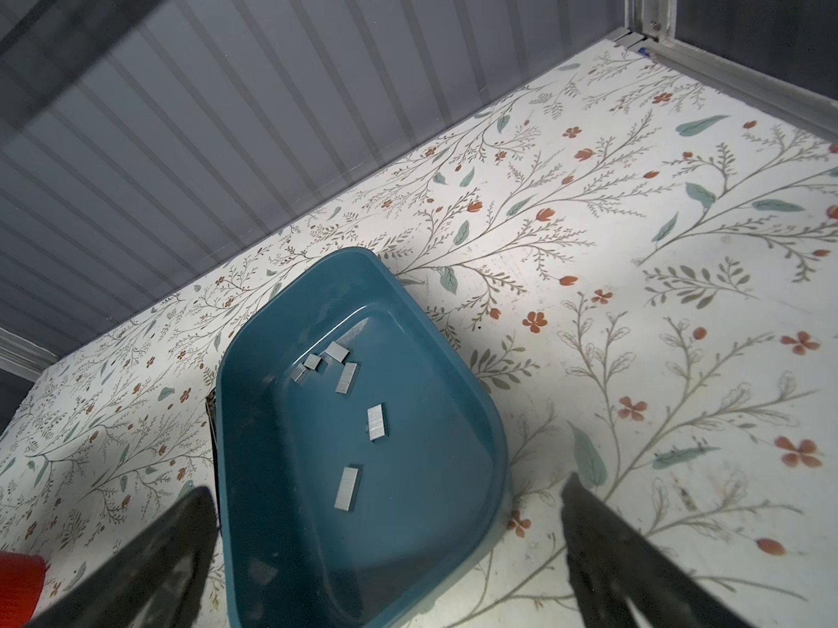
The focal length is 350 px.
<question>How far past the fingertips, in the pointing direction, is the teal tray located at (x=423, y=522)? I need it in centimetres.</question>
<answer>Approx. 7.3 cm</answer>
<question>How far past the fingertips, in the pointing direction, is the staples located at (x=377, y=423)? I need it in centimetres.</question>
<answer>Approx. 13.7 cm</answer>
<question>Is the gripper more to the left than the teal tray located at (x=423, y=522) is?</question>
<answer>Yes</answer>
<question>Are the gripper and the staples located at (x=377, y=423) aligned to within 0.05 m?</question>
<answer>No</answer>
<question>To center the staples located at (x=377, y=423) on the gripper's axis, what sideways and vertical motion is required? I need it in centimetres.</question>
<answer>Left 0.7 cm, then down 10.4 cm</answer>
